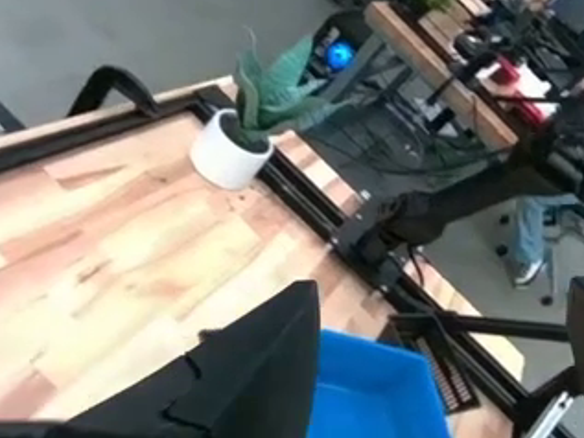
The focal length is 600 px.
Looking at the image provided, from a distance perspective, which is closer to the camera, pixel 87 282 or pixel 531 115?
pixel 87 282

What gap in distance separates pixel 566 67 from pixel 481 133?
155.0 cm

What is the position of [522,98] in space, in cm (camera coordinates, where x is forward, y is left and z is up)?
(218.2, -88.4, 46.5)

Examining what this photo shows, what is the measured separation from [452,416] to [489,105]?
1517 mm

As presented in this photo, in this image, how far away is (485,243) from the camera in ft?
10.903

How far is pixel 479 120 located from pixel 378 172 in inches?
31.48

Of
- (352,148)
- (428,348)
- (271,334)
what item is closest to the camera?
(271,334)

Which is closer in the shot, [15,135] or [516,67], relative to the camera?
[15,135]

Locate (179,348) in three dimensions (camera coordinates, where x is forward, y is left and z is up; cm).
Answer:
(67.5, 11.8, -14.0)

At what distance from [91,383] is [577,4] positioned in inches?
133.01

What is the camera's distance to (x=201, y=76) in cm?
271.2

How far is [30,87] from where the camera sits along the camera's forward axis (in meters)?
2.049

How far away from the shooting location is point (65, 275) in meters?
0.655

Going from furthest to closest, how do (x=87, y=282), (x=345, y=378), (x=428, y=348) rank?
(x=428, y=348), (x=87, y=282), (x=345, y=378)

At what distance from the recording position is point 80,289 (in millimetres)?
655

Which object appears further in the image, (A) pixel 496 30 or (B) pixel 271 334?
(A) pixel 496 30

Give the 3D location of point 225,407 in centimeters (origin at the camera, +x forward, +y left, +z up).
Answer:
(6.6, 0.7, -2.0)

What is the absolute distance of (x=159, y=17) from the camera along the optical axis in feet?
9.249

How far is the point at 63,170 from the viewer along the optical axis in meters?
0.750

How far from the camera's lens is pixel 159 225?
2.557 ft

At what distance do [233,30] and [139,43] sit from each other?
28.52 inches

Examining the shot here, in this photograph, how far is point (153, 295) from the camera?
70.2 centimetres

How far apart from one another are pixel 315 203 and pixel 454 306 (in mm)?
317
